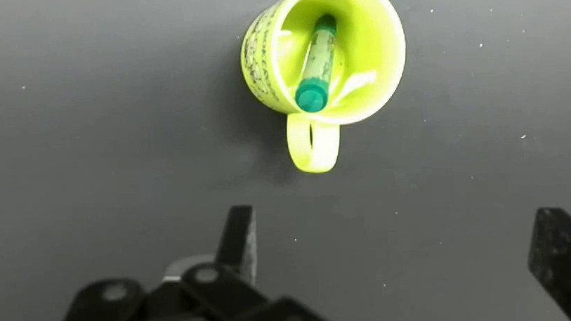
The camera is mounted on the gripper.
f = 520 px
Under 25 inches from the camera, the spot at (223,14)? yes
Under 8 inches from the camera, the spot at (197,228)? no
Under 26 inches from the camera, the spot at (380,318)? yes
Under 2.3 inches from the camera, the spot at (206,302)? no
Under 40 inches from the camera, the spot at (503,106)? yes
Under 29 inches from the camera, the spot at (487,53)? yes
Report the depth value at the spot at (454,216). Somewhere near 18.1 inches.
